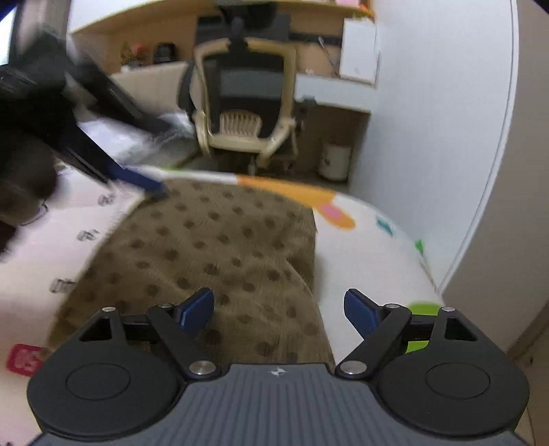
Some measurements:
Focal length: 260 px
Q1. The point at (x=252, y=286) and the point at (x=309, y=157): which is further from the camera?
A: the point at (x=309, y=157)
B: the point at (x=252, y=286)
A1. A

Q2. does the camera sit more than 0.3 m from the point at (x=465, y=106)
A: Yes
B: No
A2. A

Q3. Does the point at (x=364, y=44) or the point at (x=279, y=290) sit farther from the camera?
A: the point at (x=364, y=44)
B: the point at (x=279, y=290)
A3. A

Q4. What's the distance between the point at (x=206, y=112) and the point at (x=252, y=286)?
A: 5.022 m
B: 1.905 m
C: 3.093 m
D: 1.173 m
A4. D

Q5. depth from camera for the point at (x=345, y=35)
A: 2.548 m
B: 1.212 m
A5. B

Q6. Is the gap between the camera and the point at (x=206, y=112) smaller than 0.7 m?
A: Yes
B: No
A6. B

